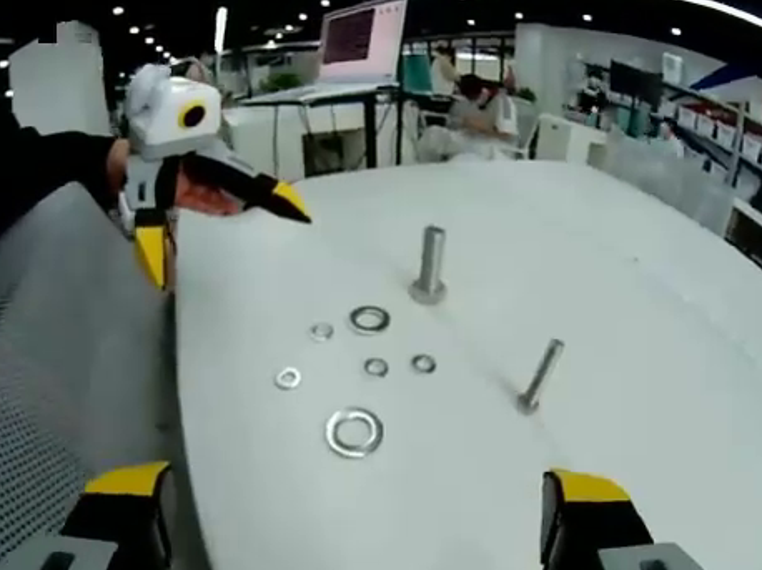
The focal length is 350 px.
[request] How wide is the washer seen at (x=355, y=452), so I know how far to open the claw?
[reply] I'd say 3.7 centimeters.
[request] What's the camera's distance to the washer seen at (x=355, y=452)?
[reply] Looks like 20.6 centimeters.
